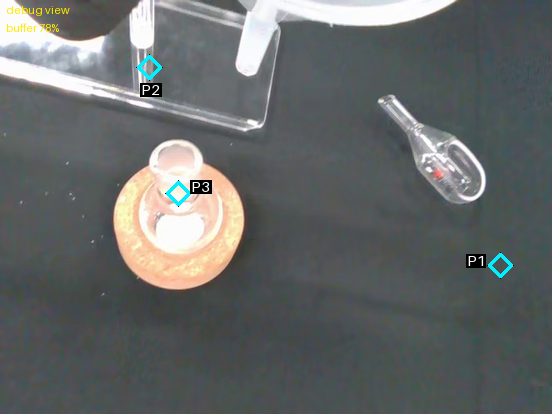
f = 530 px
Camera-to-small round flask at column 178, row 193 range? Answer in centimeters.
Measured from the camera, the small round flask at column 178, row 193 is 28.7 cm away.

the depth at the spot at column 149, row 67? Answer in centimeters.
The depth of the spot at column 149, row 67 is 39.1 cm.

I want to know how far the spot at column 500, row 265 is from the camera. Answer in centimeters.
The camera's distance to the spot at column 500, row 265 comes out to 39.7 cm.

